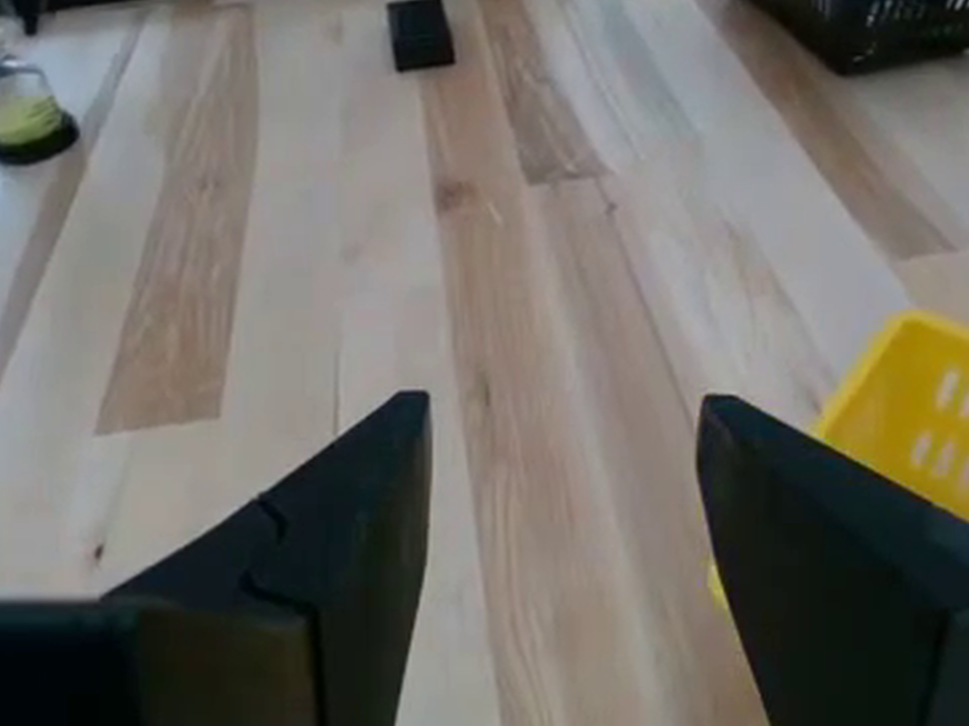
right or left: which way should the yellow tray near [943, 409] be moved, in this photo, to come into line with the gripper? Left
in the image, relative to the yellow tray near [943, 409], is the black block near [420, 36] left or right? Left
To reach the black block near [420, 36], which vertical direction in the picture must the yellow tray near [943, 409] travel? Up
